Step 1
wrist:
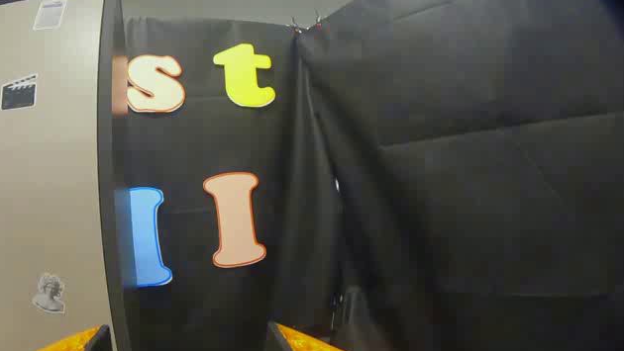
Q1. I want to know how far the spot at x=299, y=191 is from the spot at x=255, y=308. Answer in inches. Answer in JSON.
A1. {"estimate_in": 16.6}

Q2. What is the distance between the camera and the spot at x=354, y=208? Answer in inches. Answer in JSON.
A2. {"estimate_in": 30.5}

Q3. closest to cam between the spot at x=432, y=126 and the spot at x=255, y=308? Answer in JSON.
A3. {"estimate": "spot at x=432, y=126"}

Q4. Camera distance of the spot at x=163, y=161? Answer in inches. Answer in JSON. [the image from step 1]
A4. {"estimate_in": 31.7}

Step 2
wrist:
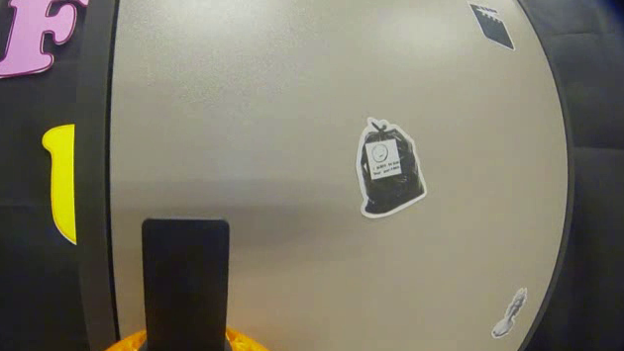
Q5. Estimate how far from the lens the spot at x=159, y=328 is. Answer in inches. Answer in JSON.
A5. {"estimate_in": 3.9}

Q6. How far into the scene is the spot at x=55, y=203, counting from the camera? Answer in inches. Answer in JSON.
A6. {"estimate_in": 22.4}

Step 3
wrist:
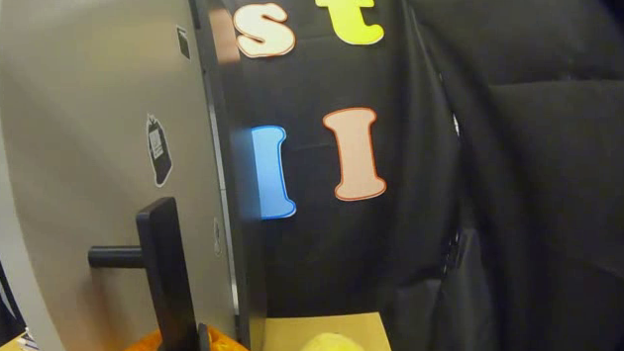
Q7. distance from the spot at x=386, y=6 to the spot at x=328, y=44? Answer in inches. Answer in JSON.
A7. {"estimate_in": 11.1}

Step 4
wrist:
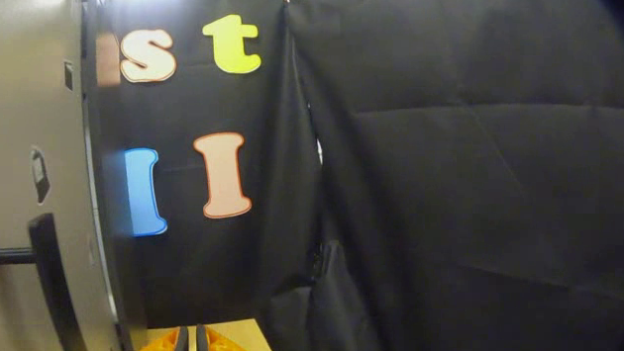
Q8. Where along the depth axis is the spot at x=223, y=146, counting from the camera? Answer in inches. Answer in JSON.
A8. {"estimate_in": 37.0}

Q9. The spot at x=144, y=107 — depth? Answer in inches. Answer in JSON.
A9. {"estimate_in": 32.3}

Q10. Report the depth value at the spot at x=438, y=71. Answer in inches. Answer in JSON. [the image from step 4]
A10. {"estimate_in": 24.6}

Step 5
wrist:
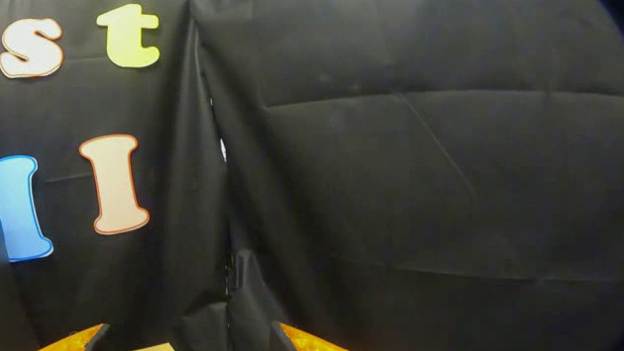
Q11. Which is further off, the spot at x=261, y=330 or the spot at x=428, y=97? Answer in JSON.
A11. {"estimate": "spot at x=261, y=330"}

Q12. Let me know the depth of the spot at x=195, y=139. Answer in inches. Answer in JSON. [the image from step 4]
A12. {"estimate_in": 35.4}

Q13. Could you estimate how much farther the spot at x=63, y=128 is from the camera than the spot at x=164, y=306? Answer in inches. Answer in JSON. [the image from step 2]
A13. {"estimate_in": 19.6}

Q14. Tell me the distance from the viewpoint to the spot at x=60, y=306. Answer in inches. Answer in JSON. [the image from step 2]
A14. {"estimate_in": 22.0}

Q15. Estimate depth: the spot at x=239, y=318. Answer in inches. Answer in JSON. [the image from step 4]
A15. {"estimate_in": 38.7}

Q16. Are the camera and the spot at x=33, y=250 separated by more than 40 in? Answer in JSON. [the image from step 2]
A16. {"estimate": false}

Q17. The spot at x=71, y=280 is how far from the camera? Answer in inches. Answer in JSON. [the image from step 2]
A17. {"estimate_in": 22.9}

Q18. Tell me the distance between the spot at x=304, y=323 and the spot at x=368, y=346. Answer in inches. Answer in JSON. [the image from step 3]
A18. {"estimate_in": 8.3}

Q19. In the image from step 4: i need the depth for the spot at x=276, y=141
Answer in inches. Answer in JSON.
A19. {"estimate_in": 40.0}

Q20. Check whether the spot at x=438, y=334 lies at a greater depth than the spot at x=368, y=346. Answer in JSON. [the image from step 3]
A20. {"estimate": true}

